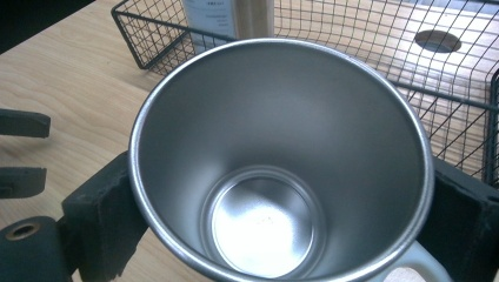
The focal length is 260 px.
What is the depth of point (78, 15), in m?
0.442
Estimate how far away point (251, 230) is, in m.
0.108
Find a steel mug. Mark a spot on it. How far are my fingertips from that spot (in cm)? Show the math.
Where the fingertips would meet: pixel (269, 155), depth ≈ 11.2 cm
Steel mug: pixel (277, 163), depth ≈ 11.9 cm
Forward = object depth − fingertip depth = 11.9 − 11.2 = 0.7 cm
Right of the fingertips ≈ 0.4 cm
Down from the fingertips ≈ 0.4 cm
Distance = √(forward² + right² + down²) = √(0.7² + 0.4² + 0.4²) = 0.9 cm
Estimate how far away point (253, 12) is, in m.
0.221
